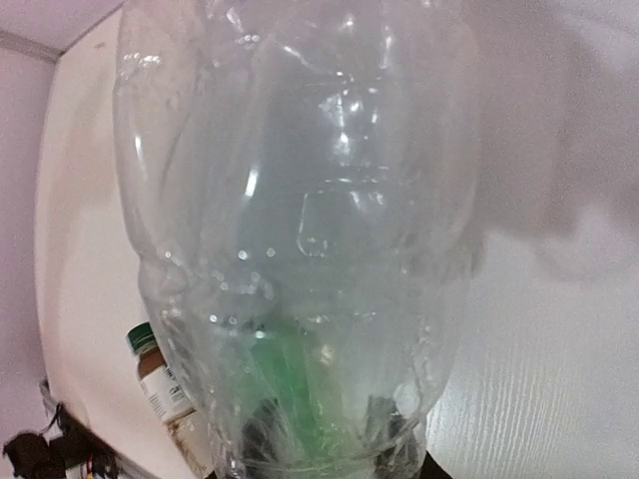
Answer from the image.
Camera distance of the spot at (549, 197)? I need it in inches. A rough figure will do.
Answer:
Approximately 7 inches.
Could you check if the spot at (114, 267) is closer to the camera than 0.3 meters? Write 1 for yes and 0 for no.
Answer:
0
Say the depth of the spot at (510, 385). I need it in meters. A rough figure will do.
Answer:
Somewhere near 0.19 meters.
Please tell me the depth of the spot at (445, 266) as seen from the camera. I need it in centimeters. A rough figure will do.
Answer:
That's 21 centimeters.
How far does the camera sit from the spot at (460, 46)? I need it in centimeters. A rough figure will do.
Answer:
21 centimeters, roughly.
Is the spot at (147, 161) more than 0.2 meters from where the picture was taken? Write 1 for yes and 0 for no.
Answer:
1
